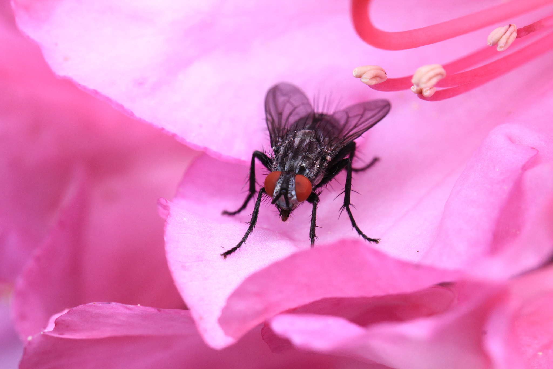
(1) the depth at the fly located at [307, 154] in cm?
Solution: 5.5 centimetres
